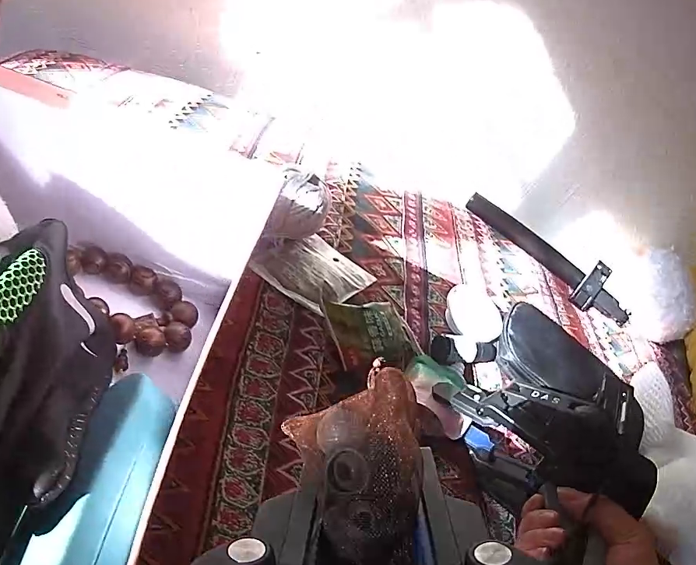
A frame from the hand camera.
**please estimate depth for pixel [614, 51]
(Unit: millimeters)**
548 mm

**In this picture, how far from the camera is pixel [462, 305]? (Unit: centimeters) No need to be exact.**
45 cm

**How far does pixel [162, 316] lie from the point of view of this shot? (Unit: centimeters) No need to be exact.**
31 cm

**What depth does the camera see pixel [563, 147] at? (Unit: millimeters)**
659 mm

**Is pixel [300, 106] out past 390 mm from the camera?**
yes

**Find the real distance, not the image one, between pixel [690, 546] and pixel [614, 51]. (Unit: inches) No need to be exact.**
25 in

